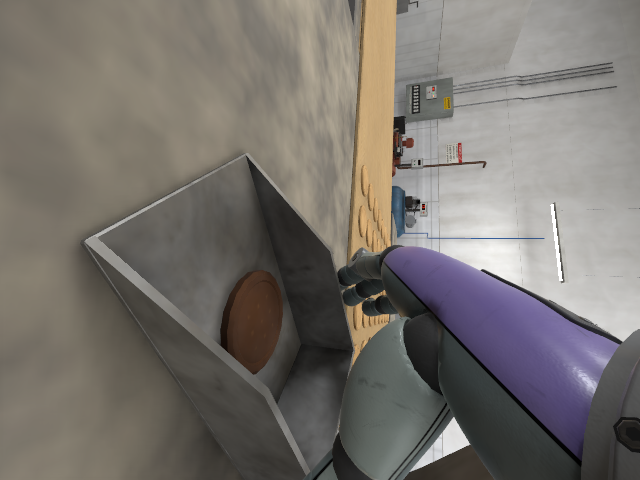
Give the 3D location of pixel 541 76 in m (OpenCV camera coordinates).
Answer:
(4.650, -3.432, 5.852)

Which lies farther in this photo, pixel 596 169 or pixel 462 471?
pixel 596 169

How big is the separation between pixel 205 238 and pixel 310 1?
24.4 centimetres

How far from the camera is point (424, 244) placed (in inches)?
226.10

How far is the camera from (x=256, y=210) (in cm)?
15.6

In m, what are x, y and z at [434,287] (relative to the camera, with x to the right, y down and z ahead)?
(0.035, 0.014, 0.084)

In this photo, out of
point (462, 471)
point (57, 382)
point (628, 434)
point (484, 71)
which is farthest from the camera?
point (484, 71)

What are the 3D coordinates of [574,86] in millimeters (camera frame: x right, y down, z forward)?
(5113, -3084, 5600)

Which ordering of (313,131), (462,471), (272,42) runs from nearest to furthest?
(272,42)
(313,131)
(462,471)

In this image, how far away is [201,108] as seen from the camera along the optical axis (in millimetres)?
119

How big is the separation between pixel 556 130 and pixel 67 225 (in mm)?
7521

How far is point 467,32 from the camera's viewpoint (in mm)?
5562

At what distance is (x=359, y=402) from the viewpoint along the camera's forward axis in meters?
0.08

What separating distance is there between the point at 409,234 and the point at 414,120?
271.5 cm

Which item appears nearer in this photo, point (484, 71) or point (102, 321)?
point (102, 321)

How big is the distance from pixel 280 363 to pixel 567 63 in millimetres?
8440

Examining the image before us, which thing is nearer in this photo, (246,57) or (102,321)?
(102,321)

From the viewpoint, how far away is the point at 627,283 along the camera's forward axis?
4.59 metres

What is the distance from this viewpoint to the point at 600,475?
38mm

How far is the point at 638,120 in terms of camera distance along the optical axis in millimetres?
5113

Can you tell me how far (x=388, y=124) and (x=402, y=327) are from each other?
976 millimetres

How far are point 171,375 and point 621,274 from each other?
22.425 ft

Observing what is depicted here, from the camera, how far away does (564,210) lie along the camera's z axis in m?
5.13
